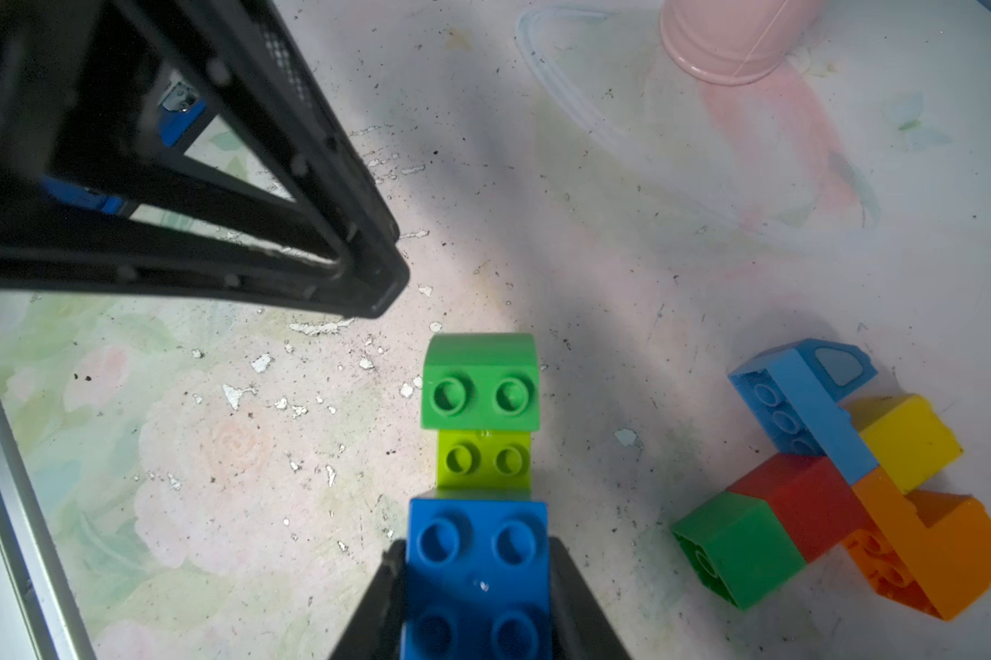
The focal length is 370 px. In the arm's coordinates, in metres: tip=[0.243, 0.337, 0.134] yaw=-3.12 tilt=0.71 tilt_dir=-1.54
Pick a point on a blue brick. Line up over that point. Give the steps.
Blue brick: pixel (478, 545)
Going straight down, the gripper lands at: (469, 555)
Gap right in the picture: about 0.002 m
Gap up in the picture: about 0.005 m
Picture right, in the arm's axes = (cos(yaw), sin(yaw)) = (cos(-3.12), sin(-3.12)) = (-1.000, -0.022)
Picture up, in the arm's axes = (-sin(yaw), cos(yaw)) = (0.022, -1.000)
Move = gap right * picture right + gap up * picture up = 0.002 * (-1.000, -0.022) + 0.005 * (0.022, -1.000) = (-0.002, -0.005) m
Target = tip + move = (0.243, 0.337) + (-0.002, -0.005) = (0.241, 0.332) m
Length of the move = sqrt((-0.002)^2 + (-0.005)^2) = 0.005 m
Lined up already (within 0.02 m)? 0.005 < 0.02, so yes
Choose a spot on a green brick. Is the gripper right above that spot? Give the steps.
Green brick: pixel (743, 554)
Going straight down, the gripper lands at: (469, 555)
Gap right in the picture: about 0.130 m
Gap up in the picture: about -0.022 m
Picture right, in the arm's axes = (cos(yaw), sin(yaw)) = (cos(-3.12), sin(-3.12)) = (-1.000, -0.022)
Picture up, in the arm's axes = (-sin(yaw), cos(yaw)) = (0.022, -1.000)
Move = gap right * picture right + gap up * picture up = 0.130 * (-1.000, -0.022) + (-0.022) * (0.022, -1.000) = (-0.130, 0.019) m
Target = tip + move = (0.243, 0.337) + (-0.130, 0.019) = (0.113, 0.356) m
Length of the move = sqrt((-0.130)^2 + 0.019^2) = 0.131 m
Lined up (within 0.02 m)? 0.131 >= 0.02, so no
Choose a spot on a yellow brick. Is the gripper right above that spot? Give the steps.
Yellow brick: pixel (904, 432)
Going straight down, the gripper lands at: (469, 555)
Gap right in the picture: about 0.221 m
Gap up in the picture: about 0.031 m
Picture right, in the arm's axes = (cos(yaw), sin(yaw)) = (cos(-3.12), sin(-3.12)) = (-1.000, -0.022)
Picture up, in the arm's axes = (-sin(yaw), cos(yaw)) = (0.022, -1.000)
Move = gap right * picture right + gap up * picture up = 0.221 * (-1.000, -0.022) + 0.031 * (0.022, -1.000) = (-0.220, -0.036) m
Target = tip + move = (0.243, 0.337) + (-0.220, -0.036) = (0.023, 0.301) m
Length of the move = sqrt((-0.220)^2 + (-0.036)^2) = 0.223 m
Lined up (within 0.02 m)? 0.223 >= 0.02, so no
